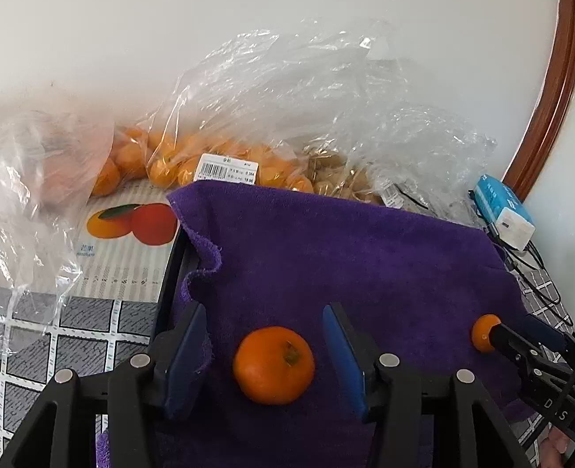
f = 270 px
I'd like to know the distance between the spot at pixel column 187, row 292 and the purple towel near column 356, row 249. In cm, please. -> 15.4 cm
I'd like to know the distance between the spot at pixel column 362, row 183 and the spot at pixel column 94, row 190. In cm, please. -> 26.3 cm
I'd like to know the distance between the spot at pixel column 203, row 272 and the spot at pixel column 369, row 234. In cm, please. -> 15.6 cm
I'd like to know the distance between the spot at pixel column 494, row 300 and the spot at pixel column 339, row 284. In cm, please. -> 18.9 cm
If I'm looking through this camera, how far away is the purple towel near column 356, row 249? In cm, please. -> 23.6 cm
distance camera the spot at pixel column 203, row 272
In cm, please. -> 14.8 cm
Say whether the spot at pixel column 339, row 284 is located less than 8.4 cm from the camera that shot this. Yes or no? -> no
